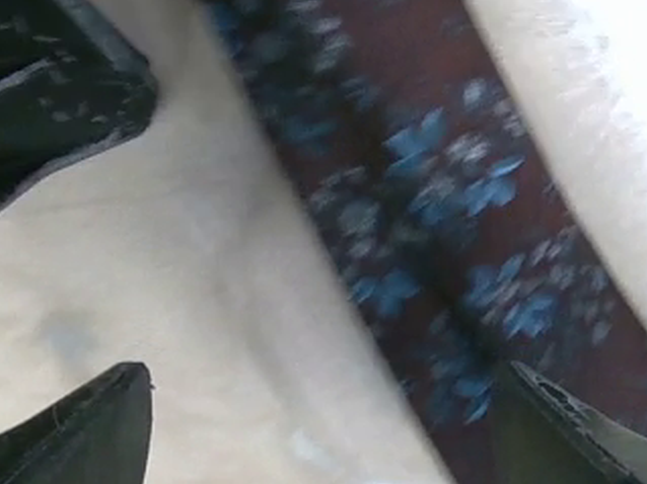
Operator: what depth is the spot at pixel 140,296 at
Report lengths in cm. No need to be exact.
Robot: Approx. 19 centimeters
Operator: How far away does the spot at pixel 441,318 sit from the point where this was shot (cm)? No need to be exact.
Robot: Approx. 17 centimeters
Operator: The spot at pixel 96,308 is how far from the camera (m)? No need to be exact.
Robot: Approx. 0.19 meters
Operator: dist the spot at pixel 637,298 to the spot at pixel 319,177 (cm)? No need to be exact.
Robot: Approx. 7 centimeters
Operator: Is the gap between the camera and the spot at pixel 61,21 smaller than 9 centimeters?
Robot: No
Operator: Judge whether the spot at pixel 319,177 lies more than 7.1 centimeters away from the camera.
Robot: Yes
